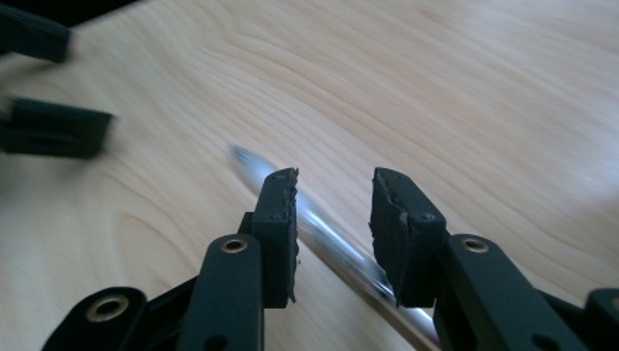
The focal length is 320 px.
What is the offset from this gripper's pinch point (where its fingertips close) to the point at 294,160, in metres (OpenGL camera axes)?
(-0.016, 0.014, -0.039)

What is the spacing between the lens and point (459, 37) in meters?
0.199

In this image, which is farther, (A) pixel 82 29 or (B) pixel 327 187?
(A) pixel 82 29

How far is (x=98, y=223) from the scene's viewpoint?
139mm

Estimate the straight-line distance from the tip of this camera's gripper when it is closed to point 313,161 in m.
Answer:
0.041

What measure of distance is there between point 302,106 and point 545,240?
12.5 cm

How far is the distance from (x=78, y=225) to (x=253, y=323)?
0.423ft

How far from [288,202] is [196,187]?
0.261ft

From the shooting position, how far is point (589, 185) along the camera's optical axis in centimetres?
13.6

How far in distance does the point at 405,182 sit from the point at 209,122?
11.7cm

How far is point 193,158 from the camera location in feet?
0.511

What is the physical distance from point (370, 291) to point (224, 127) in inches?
4.23

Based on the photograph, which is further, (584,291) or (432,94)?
(432,94)

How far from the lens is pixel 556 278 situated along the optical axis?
0.115 metres

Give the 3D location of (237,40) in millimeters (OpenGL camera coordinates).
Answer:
(-48, 90, -211)

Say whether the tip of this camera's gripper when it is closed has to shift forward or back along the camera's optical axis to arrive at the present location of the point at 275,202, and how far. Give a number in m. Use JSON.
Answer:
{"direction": "back", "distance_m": 0.032}

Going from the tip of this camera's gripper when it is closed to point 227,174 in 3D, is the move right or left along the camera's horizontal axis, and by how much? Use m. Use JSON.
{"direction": "left", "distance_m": 0.047}

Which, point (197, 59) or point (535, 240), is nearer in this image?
point (535, 240)

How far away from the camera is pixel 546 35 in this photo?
19.5cm

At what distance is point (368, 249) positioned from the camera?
4.92 inches

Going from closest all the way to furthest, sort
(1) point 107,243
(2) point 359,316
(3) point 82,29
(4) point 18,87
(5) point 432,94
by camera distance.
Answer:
(2) point 359,316 < (1) point 107,243 < (5) point 432,94 < (4) point 18,87 < (3) point 82,29

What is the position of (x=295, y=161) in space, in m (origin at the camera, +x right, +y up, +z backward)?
(-0.006, 0.006, -0.151)

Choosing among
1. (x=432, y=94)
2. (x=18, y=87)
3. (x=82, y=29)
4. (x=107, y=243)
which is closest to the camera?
(x=107, y=243)

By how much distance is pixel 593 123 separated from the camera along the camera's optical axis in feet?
0.506

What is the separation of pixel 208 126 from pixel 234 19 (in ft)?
0.338

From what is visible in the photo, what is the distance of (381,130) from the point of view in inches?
6.26

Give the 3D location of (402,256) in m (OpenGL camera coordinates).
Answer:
(0.022, -0.020, -0.076)
